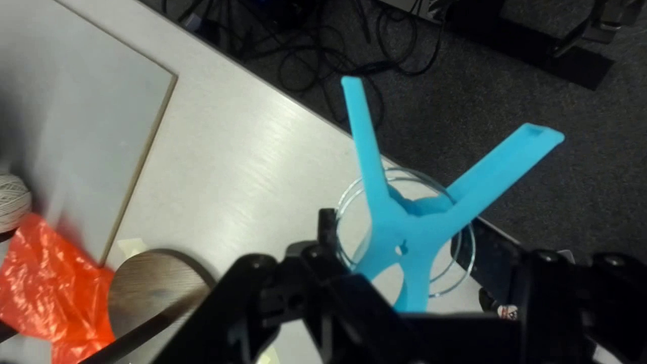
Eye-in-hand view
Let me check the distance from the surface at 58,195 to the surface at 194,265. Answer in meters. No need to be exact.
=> Somewhere around 0.22 meters.
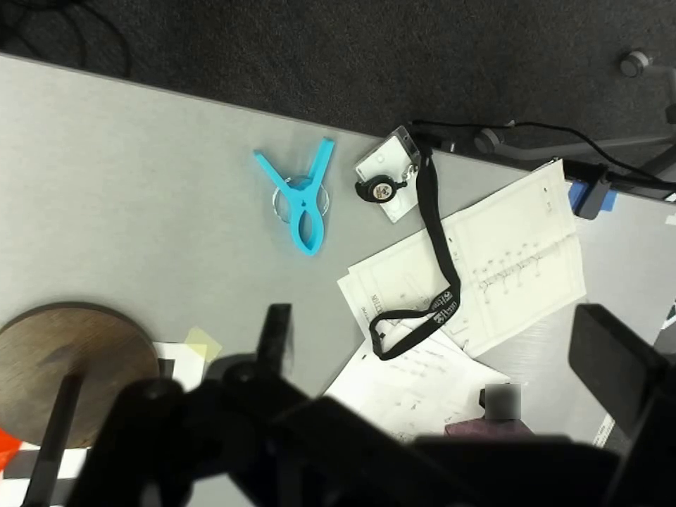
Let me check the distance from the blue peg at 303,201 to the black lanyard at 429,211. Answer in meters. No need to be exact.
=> Somewhere around 0.14 meters.
